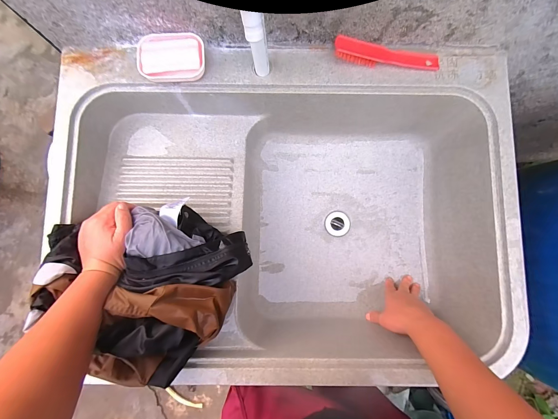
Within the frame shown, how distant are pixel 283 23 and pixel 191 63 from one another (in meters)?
0.166

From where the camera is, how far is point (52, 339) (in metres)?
0.269

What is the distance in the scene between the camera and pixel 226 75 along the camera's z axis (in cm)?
44.5

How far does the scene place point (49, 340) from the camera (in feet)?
0.871

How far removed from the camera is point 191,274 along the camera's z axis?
0.382m

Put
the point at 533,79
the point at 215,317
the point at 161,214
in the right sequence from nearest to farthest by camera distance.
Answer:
the point at 215,317 → the point at 161,214 → the point at 533,79

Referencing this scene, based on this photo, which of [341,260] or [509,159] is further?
[341,260]

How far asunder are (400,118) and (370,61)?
173 mm

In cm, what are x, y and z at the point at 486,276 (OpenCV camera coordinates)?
(36.7, 11.9, 44.8)

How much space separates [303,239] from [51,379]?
18.91 inches

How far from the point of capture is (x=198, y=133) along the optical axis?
525 mm

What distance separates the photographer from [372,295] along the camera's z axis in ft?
1.961

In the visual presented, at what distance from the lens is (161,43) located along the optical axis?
429 millimetres

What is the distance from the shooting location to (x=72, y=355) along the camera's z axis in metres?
0.278

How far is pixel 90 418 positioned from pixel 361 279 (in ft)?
4.807

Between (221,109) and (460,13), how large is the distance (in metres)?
0.416

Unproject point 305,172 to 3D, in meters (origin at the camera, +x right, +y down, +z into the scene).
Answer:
(0.065, -0.093, 0.634)

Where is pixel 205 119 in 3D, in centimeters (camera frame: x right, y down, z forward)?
(-15.2, -18.7, 52.7)

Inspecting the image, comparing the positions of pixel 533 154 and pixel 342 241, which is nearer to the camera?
pixel 342 241

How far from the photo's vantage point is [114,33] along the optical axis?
427mm

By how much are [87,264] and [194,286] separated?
171 mm

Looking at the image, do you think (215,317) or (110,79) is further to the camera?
(110,79)

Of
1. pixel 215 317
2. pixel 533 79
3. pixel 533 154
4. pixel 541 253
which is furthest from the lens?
pixel 533 154
